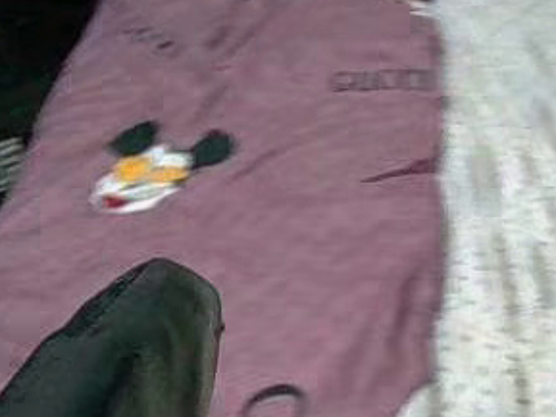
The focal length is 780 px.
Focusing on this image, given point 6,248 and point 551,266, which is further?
point 6,248

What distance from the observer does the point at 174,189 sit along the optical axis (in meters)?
0.734

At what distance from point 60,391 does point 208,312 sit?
0.031 metres

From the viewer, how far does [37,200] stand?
78.7 cm

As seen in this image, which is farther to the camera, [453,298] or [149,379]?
[453,298]

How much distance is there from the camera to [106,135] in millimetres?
834

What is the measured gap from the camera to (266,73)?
83.3 centimetres

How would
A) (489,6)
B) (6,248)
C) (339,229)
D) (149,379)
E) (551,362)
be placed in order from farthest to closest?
(489,6) > (6,248) > (339,229) > (551,362) > (149,379)

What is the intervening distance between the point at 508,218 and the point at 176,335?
21.78 inches

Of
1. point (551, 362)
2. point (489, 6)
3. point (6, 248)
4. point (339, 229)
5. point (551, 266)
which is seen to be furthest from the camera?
point (489, 6)

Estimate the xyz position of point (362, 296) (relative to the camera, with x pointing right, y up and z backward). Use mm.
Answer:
(61, -64, -558)

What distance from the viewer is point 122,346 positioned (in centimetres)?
7.6

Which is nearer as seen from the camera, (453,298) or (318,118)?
(453,298)

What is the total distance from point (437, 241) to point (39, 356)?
0.532 meters

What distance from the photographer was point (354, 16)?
866 mm

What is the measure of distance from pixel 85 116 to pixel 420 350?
1.653 ft

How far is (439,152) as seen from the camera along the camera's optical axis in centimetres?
68.7

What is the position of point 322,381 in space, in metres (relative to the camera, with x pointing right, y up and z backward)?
(0.029, -0.114, -0.510)

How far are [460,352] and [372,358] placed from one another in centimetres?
6.4

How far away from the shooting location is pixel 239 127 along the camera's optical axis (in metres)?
0.778

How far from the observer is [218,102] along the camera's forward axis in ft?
2.688

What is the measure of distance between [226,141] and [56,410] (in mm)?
706

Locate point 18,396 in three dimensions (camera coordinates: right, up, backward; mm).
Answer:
(-22, -16, -71)
